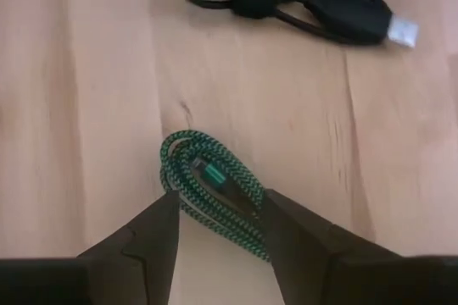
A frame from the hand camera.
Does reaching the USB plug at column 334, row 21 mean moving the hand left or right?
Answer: right
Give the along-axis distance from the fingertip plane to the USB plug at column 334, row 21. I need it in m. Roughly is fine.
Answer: 0.04 meters
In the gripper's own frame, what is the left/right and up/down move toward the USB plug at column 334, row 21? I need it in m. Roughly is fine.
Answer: right 0.05 meters, up 0.07 meters
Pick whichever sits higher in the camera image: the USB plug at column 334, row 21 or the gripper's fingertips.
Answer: the USB plug at column 334, row 21
